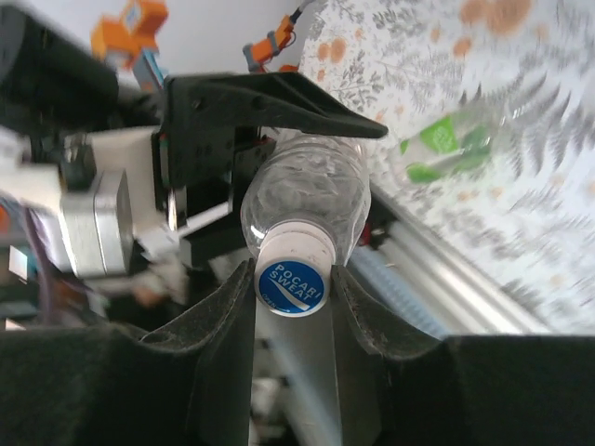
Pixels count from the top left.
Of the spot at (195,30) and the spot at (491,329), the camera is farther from the spot at (195,30).
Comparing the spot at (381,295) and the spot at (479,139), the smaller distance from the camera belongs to the spot at (479,139).
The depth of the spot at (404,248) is 0.52 metres.
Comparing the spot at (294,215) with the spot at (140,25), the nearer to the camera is the spot at (294,215).
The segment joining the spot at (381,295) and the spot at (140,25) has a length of 0.58 metres.
